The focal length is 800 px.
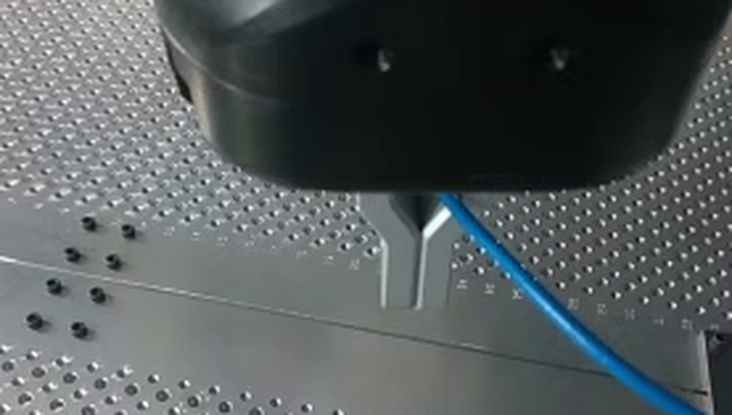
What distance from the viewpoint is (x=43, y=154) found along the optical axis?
0.641m

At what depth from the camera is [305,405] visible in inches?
19.80

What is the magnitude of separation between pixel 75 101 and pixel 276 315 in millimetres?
283

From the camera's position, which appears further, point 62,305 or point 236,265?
point 236,265

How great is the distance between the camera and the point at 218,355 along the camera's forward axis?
0.523m

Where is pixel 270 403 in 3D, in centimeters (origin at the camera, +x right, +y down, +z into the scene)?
(-6.1, 12.5, 50.4)

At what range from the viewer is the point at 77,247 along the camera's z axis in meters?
0.577

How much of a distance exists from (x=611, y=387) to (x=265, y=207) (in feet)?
0.931

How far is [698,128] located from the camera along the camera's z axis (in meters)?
0.730

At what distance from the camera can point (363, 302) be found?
56.4 cm

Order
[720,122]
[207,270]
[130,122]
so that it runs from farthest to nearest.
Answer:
[720,122] > [130,122] > [207,270]

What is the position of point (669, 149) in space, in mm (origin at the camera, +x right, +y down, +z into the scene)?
(263, -50, 706)

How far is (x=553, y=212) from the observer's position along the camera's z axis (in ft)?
2.104

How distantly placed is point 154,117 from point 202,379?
0.865ft

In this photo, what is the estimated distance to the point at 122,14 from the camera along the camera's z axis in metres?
0.778

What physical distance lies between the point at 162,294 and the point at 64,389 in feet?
0.303

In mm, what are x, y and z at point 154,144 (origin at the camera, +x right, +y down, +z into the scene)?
(-173, -52, 659)

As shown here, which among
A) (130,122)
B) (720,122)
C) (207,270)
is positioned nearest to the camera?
(207,270)

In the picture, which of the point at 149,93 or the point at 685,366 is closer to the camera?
the point at 685,366

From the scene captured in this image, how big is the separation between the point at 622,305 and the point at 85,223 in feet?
1.305

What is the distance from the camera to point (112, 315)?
53.7cm

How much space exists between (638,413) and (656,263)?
13.8 centimetres
